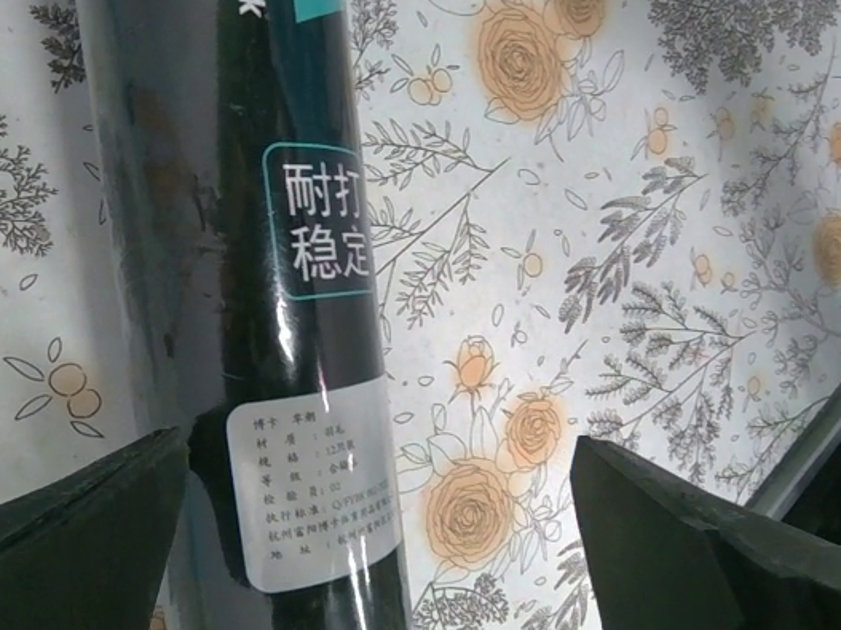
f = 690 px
Which way to the tube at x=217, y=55 from the tool tip, left or right?
Left.
Looking down the gripper's axis, how far ahead of the tips is the tube?
68 mm.
